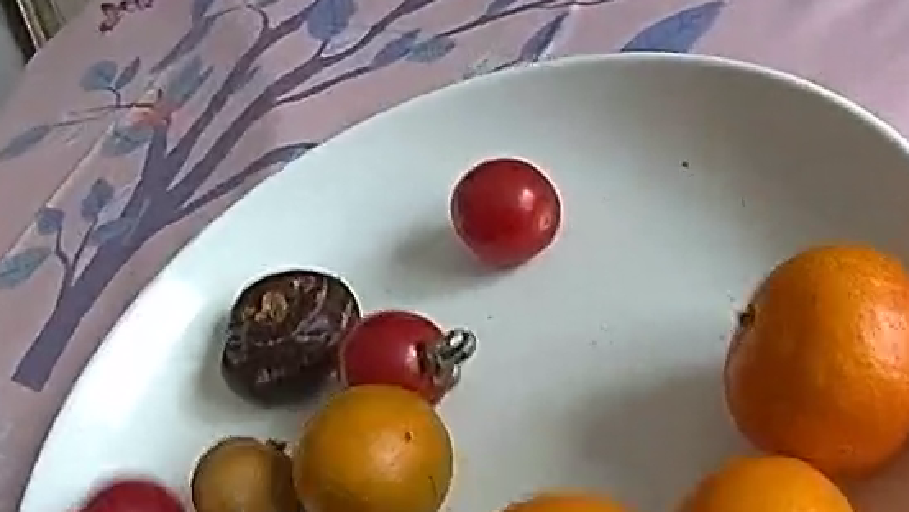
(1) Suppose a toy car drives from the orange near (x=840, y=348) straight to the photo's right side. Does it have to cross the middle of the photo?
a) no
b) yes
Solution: a
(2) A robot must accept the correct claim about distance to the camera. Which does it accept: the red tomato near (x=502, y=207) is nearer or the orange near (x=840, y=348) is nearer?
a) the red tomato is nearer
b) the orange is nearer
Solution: b
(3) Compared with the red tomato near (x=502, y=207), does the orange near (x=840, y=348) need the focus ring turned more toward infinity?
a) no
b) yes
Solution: a
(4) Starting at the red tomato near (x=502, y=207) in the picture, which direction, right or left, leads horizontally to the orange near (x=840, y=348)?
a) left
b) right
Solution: b
